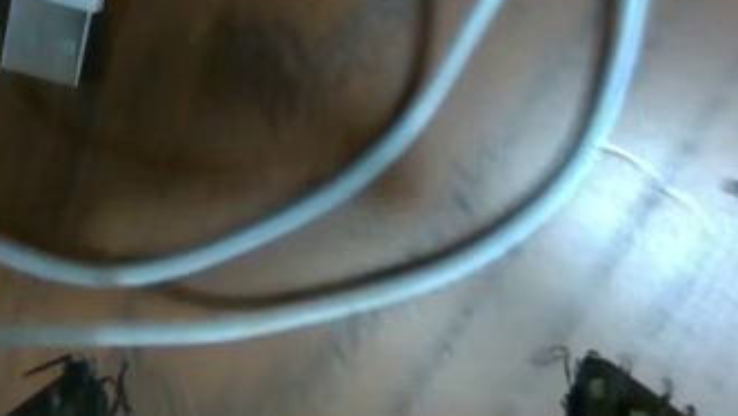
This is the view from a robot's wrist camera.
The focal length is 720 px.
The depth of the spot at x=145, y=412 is 0.130 m.
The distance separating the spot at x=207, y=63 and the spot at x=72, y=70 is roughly 0.021 m.
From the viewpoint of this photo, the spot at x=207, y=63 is 0.110 m away.
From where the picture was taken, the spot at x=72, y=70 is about 0.108 m away.
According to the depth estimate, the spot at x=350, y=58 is 0.111 m from the camera.
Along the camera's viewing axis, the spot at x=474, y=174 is 0.120 m out.
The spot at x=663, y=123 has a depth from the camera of 0.120 m.
